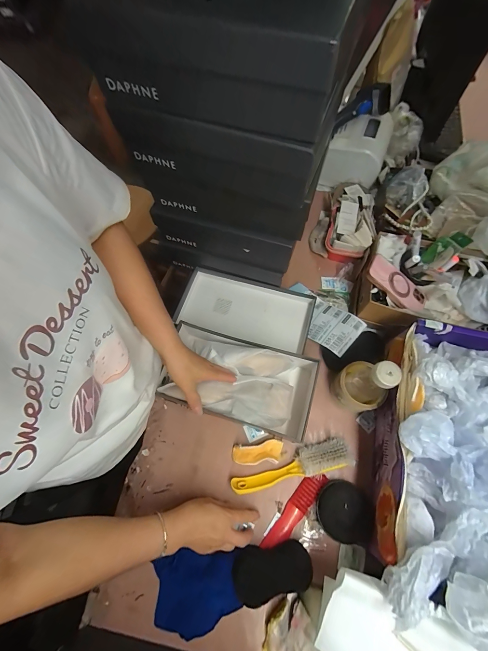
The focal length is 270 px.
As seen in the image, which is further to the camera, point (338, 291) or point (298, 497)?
point (338, 291)

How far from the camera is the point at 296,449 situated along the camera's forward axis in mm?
540

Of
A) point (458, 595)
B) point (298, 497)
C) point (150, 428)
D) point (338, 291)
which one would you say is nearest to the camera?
point (458, 595)

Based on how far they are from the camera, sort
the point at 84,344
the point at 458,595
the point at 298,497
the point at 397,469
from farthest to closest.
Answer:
the point at 298,497, the point at 397,469, the point at 458,595, the point at 84,344

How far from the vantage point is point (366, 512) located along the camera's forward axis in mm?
463

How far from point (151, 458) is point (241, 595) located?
26.7cm

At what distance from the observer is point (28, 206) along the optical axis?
8.23 inches

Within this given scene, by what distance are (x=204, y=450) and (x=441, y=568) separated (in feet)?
1.28

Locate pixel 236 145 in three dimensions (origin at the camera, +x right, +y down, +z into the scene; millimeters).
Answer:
(-10, -236, 357)

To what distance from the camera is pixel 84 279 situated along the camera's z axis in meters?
0.25

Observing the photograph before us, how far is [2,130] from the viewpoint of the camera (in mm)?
193

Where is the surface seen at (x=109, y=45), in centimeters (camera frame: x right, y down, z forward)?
(-15.4, -31.9, 31.1)

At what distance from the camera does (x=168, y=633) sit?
447 millimetres

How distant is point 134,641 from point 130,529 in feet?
0.79

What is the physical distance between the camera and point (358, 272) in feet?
2.16

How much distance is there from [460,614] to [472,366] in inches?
12.31

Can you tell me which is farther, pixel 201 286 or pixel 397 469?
pixel 201 286

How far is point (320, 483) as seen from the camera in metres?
0.51

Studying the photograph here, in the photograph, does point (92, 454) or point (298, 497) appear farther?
point (298, 497)

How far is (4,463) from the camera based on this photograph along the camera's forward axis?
20.5cm

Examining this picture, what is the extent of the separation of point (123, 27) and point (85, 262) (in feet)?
0.86

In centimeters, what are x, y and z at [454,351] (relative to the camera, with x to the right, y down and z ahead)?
(37.3, 4.6, 48.3)

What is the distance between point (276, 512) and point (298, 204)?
1.753 feet
